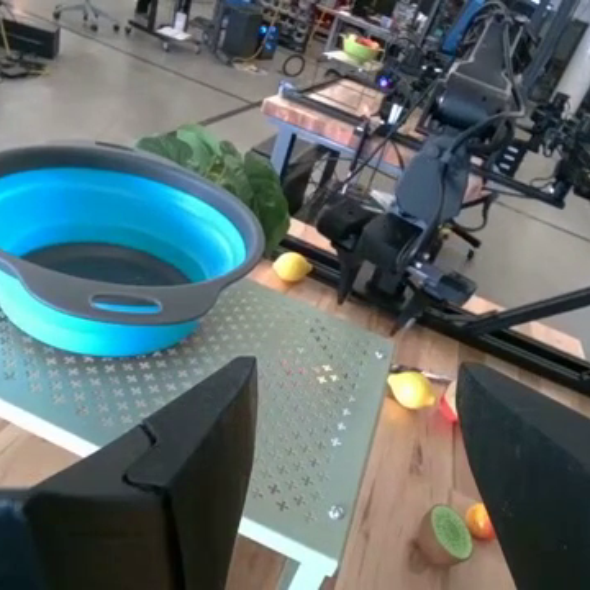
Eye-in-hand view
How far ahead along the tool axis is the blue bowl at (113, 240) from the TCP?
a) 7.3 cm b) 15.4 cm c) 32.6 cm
c

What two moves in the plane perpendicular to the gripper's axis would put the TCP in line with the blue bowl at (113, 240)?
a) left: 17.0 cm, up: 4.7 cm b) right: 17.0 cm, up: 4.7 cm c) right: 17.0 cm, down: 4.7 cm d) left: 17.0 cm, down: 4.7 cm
d

